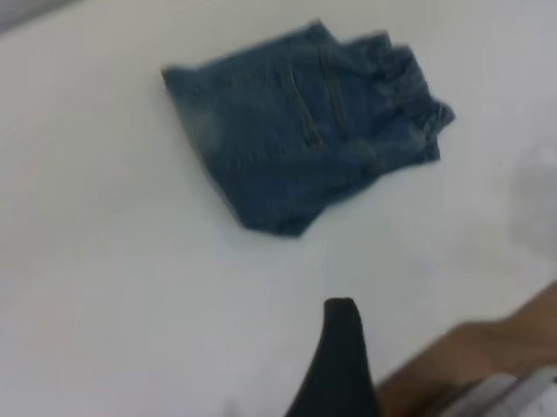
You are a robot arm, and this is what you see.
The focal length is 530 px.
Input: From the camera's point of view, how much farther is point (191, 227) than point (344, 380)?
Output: That's about 0.458 metres.
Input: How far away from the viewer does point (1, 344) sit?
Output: The camera is 0.478 metres from point (1, 344).
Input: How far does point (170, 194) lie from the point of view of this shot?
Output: Estimated at 0.557 metres.
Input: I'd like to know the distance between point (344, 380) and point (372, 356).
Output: I'd say 0.443 metres.
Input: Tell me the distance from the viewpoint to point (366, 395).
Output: Looks like 0.087 metres.
